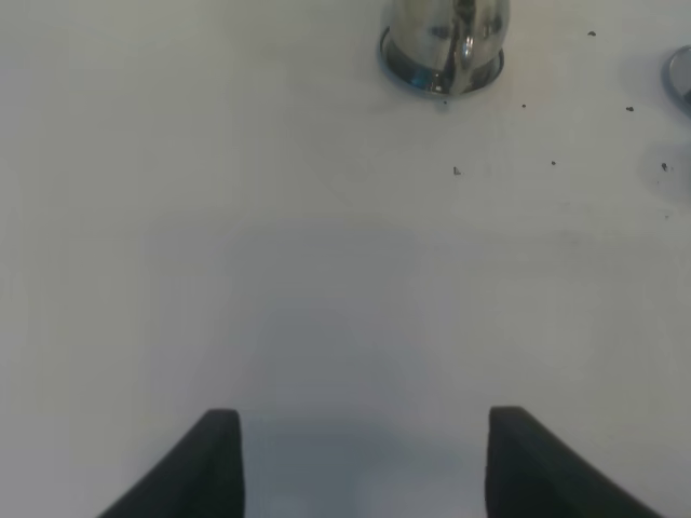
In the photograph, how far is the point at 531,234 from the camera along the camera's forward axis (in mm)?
419

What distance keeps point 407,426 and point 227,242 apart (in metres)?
0.15

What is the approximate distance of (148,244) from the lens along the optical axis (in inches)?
15.37

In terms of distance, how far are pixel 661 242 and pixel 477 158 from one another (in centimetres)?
12.9

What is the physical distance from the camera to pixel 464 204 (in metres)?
0.43

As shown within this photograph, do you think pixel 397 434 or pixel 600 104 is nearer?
pixel 397 434

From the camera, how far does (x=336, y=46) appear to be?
49.4cm

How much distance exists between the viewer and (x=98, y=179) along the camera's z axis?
412mm

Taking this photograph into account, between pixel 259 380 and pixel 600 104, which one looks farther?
pixel 600 104

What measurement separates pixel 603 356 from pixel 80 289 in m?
0.30

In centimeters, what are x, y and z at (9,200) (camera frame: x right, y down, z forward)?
(-20.6, -3.8, 39.7)

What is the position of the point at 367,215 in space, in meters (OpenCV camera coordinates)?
(0.010, -0.031, 0.416)

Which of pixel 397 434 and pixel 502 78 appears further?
pixel 502 78

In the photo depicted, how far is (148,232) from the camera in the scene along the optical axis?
0.39m

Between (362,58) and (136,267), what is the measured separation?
0.757ft

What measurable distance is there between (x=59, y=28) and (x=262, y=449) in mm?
343

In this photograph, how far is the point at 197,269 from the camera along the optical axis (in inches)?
15.13

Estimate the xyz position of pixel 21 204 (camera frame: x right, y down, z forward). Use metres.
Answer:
(-0.198, -0.036, 0.397)

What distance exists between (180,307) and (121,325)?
3.3 cm

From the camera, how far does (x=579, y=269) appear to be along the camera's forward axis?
0.41 metres

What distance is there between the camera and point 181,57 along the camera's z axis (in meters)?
0.47
